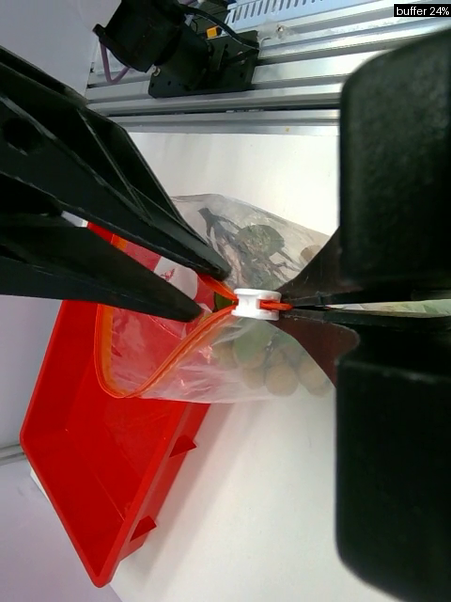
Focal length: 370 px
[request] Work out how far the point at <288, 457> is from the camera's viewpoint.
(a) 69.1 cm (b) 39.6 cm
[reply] b
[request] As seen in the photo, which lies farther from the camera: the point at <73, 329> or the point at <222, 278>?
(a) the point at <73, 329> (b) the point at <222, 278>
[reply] a
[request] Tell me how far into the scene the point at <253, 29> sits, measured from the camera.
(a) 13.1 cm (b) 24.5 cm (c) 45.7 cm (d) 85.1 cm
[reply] c
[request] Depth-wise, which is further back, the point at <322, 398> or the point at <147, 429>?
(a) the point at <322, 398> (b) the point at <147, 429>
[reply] b
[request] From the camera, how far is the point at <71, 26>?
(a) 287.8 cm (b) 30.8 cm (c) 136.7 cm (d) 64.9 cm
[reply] d
